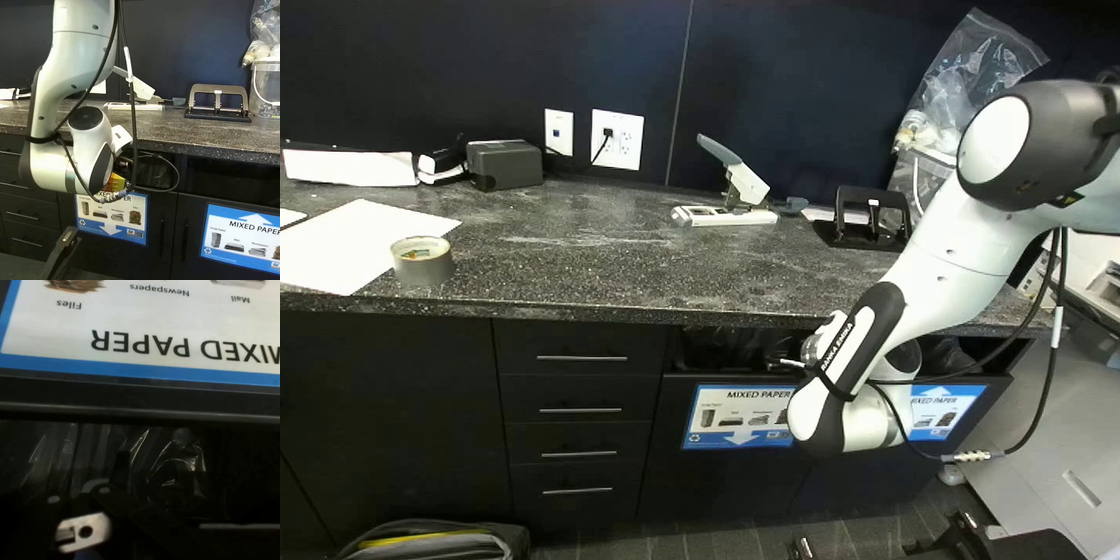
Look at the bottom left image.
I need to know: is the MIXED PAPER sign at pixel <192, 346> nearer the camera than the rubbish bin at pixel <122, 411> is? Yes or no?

no

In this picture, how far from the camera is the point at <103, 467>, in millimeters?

That's 525 millimeters.

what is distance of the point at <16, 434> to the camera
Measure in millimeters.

That's 340 millimeters.

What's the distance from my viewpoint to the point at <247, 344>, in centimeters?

The point at <247, 344> sits about 20.7 centimeters away.

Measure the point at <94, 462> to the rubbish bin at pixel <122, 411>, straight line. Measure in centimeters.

It's about 37.1 centimeters.

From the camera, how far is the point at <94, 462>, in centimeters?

Estimated at 52.5 centimeters.

